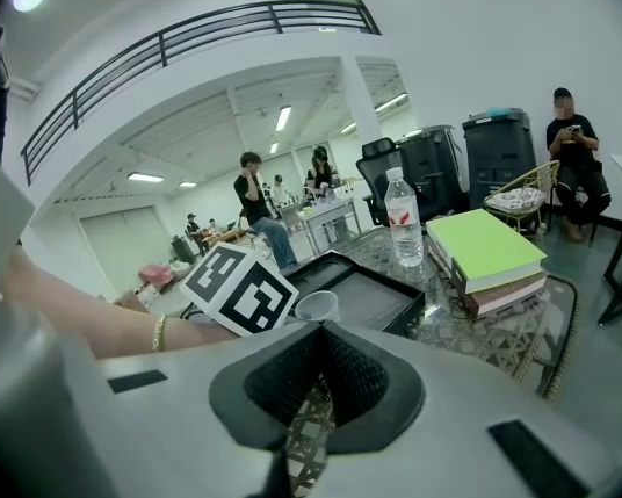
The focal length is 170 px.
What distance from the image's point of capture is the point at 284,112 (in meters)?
2.677

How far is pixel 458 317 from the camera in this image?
22.7cm

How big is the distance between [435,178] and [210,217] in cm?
564.3

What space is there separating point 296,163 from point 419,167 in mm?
4129

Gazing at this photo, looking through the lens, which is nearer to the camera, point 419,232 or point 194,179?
point 419,232

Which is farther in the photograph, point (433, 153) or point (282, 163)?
point (282, 163)

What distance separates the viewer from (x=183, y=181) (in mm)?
4288

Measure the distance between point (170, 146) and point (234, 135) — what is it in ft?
4.765

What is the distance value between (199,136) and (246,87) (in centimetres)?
146.1

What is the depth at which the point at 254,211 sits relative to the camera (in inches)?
78.44

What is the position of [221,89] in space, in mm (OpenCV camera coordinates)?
(-1251, -2108, 1709)

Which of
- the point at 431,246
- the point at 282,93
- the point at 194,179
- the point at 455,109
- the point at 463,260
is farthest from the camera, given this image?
the point at 194,179

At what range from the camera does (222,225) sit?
5107mm

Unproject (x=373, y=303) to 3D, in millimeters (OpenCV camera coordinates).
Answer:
(121, 109, 329)

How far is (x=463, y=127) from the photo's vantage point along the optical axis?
3.213ft

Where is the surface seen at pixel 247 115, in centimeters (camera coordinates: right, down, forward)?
(-123.5, -250.3, 273.0)

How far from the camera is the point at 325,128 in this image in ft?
15.275

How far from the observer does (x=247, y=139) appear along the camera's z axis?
389.5cm

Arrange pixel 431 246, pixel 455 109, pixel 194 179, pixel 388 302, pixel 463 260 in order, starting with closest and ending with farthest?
pixel 463 260 < pixel 388 302 < pixel 431 246 < pixel 455 109 < pixel 194 179

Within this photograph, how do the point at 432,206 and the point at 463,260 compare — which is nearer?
the point at 463,260

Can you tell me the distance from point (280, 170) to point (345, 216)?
3.675m

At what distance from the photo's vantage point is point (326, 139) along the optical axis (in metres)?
4.985

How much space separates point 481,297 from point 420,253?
18.0 cm
